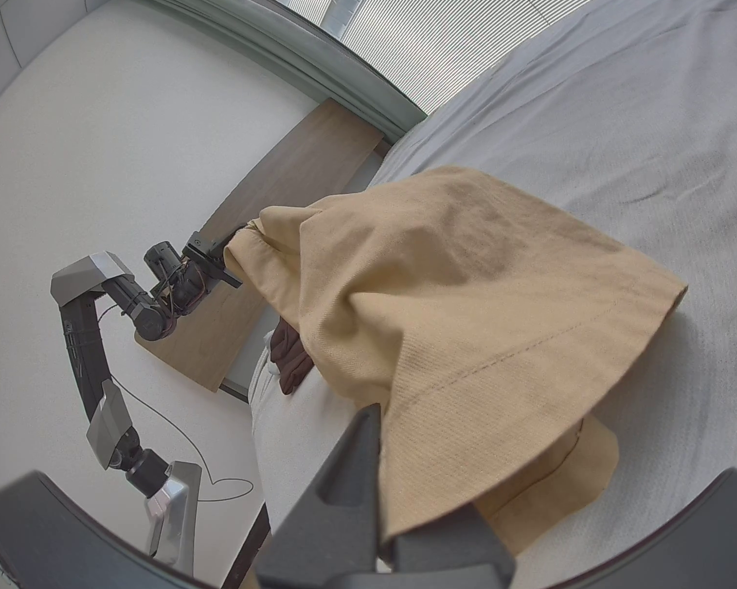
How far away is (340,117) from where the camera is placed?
1179 mm

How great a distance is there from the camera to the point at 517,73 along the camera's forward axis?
41.3 cm

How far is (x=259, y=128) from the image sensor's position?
3.507 ft

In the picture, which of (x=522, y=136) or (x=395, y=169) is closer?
(x=522, y=136)

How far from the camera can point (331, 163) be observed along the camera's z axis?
114.4 cm

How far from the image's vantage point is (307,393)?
0.426 meters

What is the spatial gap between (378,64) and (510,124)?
112.7cm

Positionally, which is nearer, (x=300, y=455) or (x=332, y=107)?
(x=300, y=455)

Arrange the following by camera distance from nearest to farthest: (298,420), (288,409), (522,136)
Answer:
(522,136) → (298,420) → (288,409)

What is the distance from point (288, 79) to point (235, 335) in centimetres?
139.0

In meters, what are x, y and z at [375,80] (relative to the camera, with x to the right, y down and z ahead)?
(0.024, -1.045, 0.988)

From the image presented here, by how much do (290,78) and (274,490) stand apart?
173.2 centimetres

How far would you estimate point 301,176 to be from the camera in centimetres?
107.9

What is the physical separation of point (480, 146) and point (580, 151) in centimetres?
23.3

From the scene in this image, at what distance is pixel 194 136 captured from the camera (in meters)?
0.923

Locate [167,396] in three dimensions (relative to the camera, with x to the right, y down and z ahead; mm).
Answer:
(-757, 392, 771)

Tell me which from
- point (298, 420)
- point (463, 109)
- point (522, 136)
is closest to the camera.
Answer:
point (522, 136)

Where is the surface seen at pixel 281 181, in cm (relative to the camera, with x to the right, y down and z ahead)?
(-39.6, -50.2, 104.0)

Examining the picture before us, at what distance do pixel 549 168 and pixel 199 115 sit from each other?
1.465m

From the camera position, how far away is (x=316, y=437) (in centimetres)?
32.2

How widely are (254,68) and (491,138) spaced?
152.4 centimetres

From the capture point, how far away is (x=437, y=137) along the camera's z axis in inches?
25.76

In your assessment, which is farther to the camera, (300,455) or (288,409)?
(288,409)
